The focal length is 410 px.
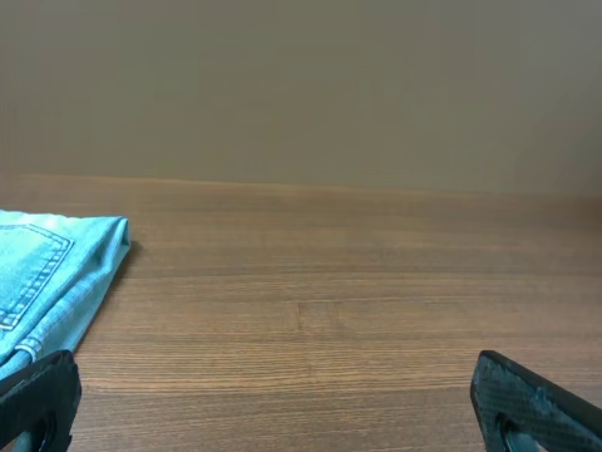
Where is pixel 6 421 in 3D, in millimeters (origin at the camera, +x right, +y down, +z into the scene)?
(-51, 34, 68)

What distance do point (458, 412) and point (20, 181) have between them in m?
0.585

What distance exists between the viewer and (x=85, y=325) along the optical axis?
31.9cm

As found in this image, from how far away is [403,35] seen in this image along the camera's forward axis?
551 mm

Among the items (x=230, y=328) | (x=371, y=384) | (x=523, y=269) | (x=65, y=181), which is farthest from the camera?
(x=65, y=181)

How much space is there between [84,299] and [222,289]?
4.80 inches

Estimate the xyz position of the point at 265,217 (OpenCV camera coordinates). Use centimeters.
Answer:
(-4.7, -1.1, 52.9)

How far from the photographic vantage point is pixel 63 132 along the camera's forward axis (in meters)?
0.543

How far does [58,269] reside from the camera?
0.333m

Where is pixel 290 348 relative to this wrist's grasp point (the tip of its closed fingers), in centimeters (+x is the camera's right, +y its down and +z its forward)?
(-0.3, 6.7, 24.1)

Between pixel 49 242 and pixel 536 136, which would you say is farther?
pixel 536 136

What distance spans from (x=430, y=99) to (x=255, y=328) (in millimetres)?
438

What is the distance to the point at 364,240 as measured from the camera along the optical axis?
509mm

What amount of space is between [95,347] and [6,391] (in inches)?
10.62

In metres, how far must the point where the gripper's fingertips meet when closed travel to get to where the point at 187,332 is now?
0.262

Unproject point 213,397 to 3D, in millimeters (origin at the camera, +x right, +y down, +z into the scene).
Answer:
(-62, 122, 285)

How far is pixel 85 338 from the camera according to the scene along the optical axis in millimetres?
315

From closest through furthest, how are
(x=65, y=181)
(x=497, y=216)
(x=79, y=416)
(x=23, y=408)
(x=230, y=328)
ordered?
(x=23, y=408) < (x=79, y=416) < (x=230, y=328) < (x=65, y=181) < (x=497, y=216)

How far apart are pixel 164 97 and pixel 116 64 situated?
0.233ft

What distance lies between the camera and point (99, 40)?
49.4cm

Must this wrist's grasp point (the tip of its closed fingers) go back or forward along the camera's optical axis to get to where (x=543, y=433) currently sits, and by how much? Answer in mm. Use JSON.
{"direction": "back", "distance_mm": 22}

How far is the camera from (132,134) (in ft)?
1.836

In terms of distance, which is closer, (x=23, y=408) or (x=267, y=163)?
(x=23, y=408)

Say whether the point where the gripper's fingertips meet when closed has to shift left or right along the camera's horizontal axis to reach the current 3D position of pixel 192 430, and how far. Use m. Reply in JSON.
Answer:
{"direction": "left", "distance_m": 0.065}

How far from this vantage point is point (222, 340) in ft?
1.091

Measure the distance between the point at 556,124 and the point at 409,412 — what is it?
0.570 meters

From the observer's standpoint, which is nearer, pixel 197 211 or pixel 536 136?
pixel 197 211
